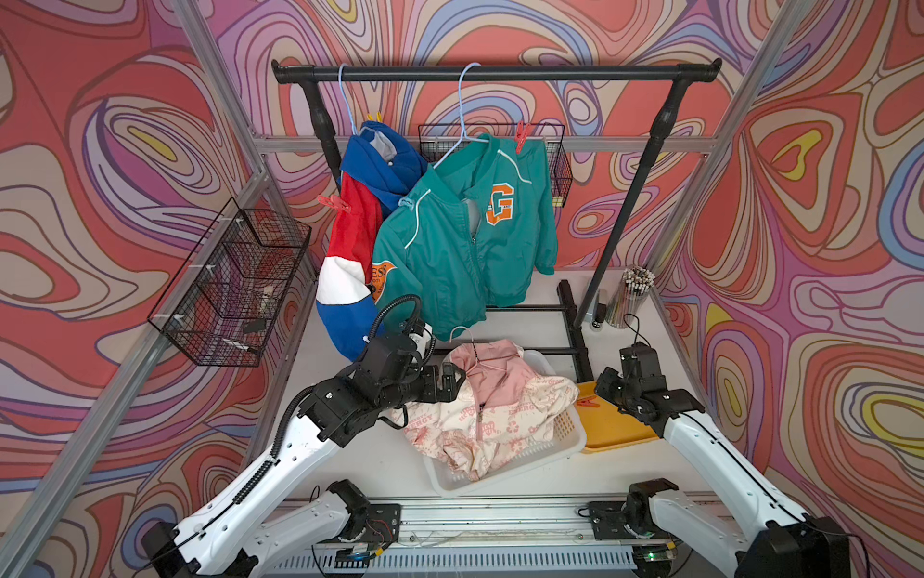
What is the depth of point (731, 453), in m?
0.492
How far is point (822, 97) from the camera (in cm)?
66.4
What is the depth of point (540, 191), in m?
0.757
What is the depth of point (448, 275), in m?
0.756
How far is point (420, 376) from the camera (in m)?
0.606
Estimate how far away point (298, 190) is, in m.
1.022
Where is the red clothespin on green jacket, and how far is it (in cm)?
(522, 128), 91.1 cm
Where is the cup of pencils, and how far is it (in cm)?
(636, 282), 94.6 cm
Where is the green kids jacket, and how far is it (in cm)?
(473, 234), 73.6 cm
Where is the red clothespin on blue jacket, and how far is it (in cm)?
(340, 204), 54.6 cm
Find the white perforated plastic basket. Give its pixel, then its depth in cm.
(566, 438), 82.7 cm
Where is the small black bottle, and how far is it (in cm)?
(600, 313), 105.1 cm
